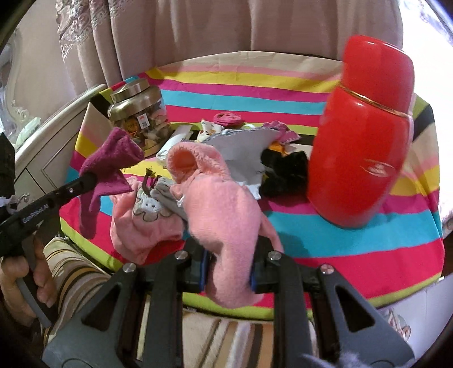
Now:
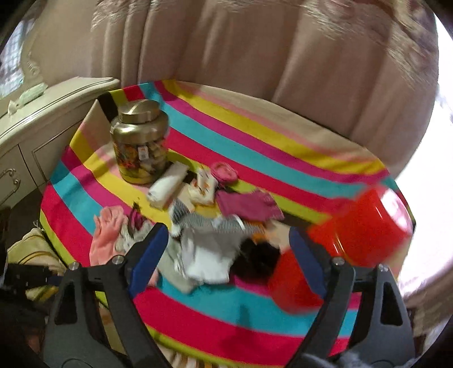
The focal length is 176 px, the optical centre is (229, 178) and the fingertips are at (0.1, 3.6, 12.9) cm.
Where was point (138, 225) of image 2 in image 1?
[153, 184]
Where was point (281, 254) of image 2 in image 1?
[309, 160]
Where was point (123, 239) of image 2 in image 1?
[140, 201]
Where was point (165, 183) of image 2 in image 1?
[173, 140]
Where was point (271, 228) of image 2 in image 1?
[291, 150]
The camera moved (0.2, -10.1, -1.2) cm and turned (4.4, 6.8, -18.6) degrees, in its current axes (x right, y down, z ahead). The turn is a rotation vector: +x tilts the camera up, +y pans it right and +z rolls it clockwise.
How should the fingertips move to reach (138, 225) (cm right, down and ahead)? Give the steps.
Same point in image 1: (153, 184)
Lens distortion: too large to triangulate
Depth ≈ 29.6 cm
Right of the camera ≈ -17.5 cm
Down from the camera ≈ 9.1 cm
From the fingertips = (right, down, depth) - fingertips = (-17.5, 9.1, 29.6) - (0.1, 3.6, 12.9) = (-17.6, 5.5, 16.7) cm
Between the fingers? no
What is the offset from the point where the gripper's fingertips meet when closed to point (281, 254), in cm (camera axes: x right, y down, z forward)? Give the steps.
Same point in image 1: (309, 160)
Lens distortion: too large to triangulate
Depth ≈ 25.8 cm
Right of the camera ≈ 8.5 cm
Down from the camera ≈ 12.5 cm
From the fingertips = (right, down, depth) - fingertips = (8.5, 12.5, 25.8) - (0.1, 3.6, 12.9) = (8.4, 8.9, 12.9) cm
Between the fingers? no
